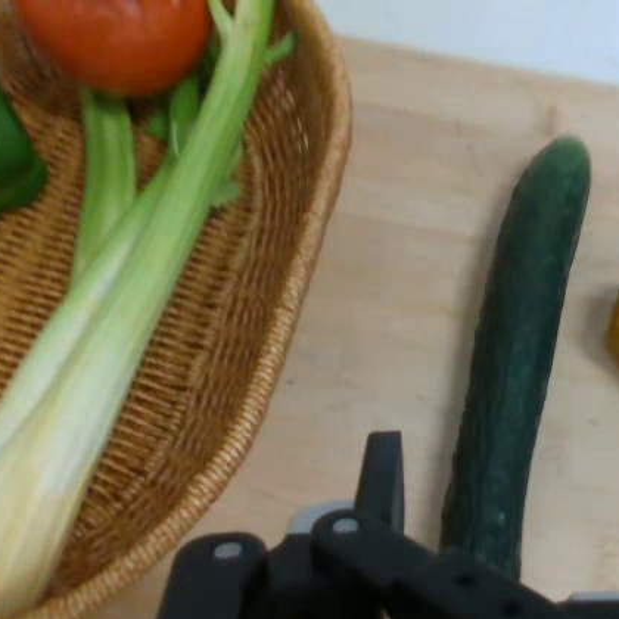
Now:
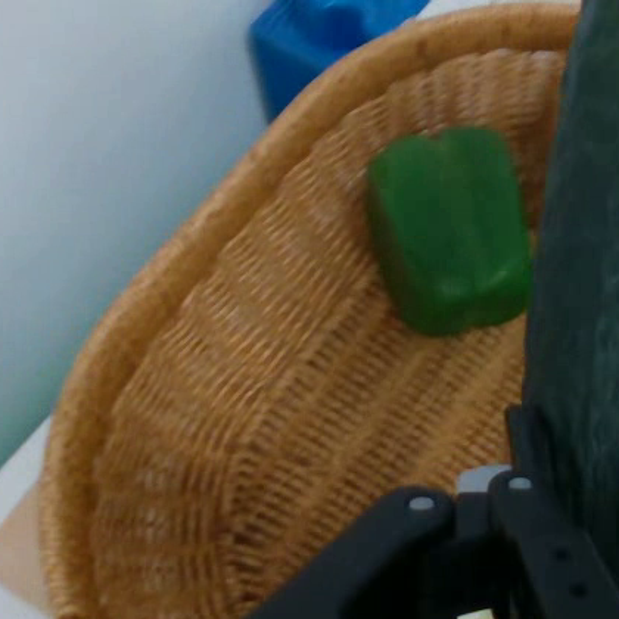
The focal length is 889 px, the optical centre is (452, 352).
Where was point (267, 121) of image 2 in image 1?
out of view
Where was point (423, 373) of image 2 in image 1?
out of view
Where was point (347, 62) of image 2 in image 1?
out of view
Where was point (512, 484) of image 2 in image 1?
on the gripper
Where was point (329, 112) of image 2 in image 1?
out of view
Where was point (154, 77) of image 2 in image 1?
out of view
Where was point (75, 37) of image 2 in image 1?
out of view
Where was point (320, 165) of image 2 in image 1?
out of view
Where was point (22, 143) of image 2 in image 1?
out of view
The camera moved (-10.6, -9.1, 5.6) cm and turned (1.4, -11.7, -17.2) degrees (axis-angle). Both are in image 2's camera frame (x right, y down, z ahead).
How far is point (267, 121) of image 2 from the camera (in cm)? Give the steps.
In image 1: out of view, so can't triangulate
Depth by eye ≈ 70.6 cm
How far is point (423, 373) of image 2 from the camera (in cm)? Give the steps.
In image 1: out of view, so can't triangulate
Depth by eye ≈ 40.2 cm
